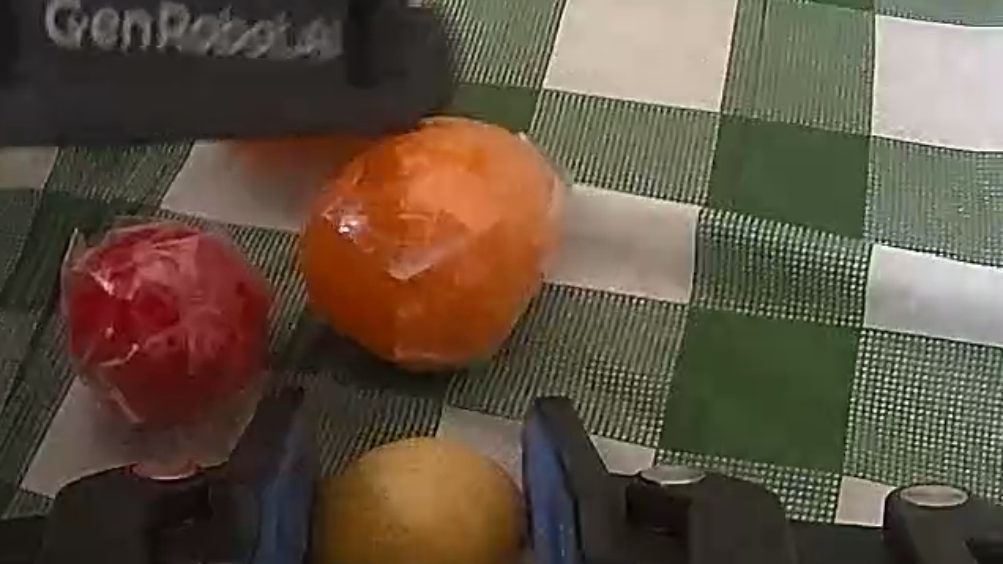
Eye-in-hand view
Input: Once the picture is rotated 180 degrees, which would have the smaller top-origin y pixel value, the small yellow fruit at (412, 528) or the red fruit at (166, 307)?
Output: The small yellow fruit.
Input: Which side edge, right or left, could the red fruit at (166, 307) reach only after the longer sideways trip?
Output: Right.
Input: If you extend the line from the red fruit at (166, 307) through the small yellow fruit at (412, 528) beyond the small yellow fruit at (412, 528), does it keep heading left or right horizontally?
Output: Right.
